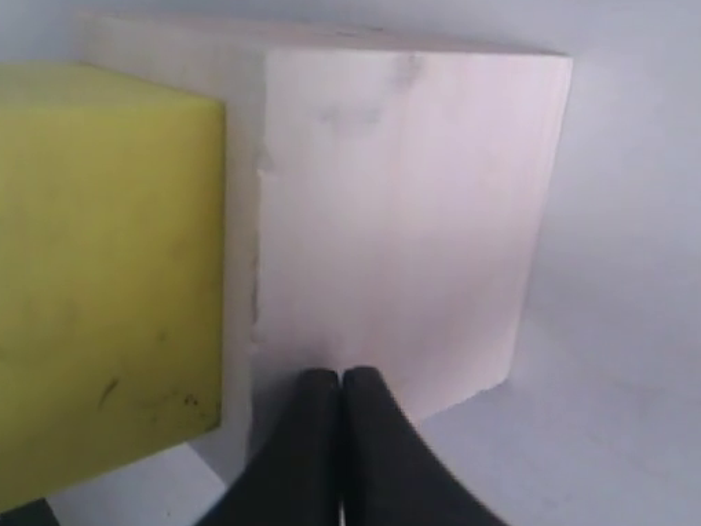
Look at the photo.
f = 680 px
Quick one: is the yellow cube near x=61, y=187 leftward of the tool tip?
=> yes
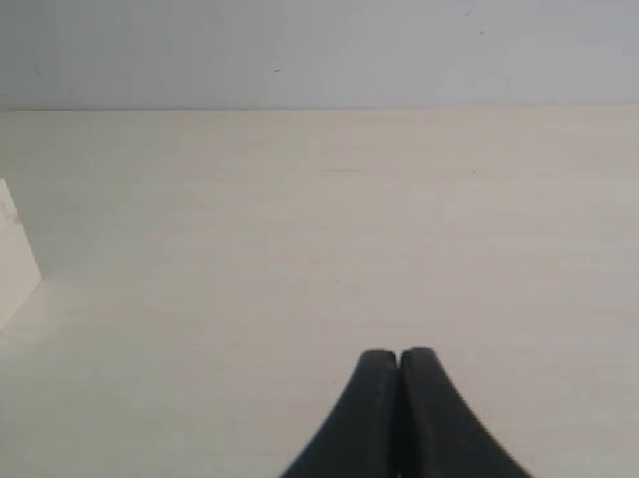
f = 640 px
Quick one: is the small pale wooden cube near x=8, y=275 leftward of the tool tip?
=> yes
